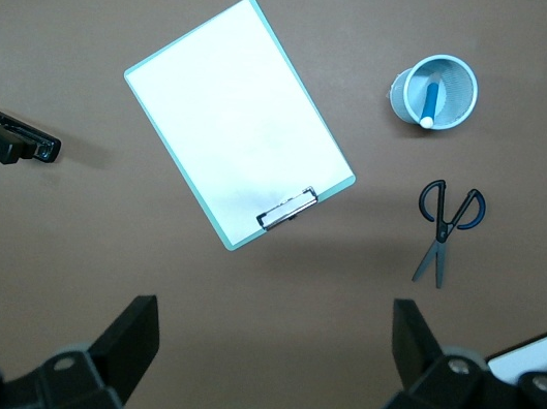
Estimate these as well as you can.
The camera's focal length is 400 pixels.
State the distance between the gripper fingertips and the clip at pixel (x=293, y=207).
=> The fingertips are 42.6 cm from the clip at pixel (x=293, y=207).
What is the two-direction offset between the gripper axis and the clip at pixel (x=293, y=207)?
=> To center the clip at pixel (x=293, y=207) on the tool axis, the gripper moves 0.3 cm to the left and 5.4 cm down.
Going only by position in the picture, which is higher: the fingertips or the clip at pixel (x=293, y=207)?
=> In the picture, the clip at pixel (x=293, y=207) appears higher than the fingertips.
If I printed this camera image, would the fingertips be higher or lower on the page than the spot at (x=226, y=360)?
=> In the camera image, the fingertips appear higher than the spot at (x=226, y=360).
